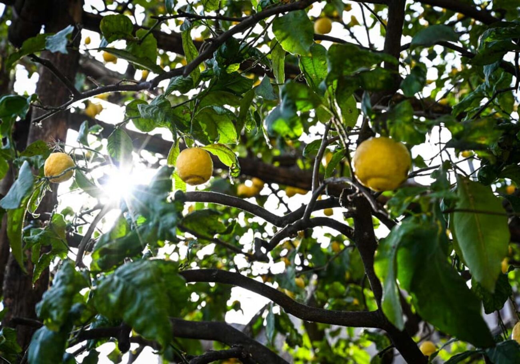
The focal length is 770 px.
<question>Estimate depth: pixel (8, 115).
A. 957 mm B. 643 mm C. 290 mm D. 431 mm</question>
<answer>A.</answer>
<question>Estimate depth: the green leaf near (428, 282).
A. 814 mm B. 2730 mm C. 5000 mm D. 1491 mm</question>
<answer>A.</answer>
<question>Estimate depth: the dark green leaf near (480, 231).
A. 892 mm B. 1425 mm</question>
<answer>A.</answer>
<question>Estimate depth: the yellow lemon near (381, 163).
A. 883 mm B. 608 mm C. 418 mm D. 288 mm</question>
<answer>A.</answer>
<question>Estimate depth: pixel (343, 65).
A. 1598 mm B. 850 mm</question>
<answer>B.</answer>
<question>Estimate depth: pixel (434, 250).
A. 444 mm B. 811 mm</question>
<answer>B.</answer>
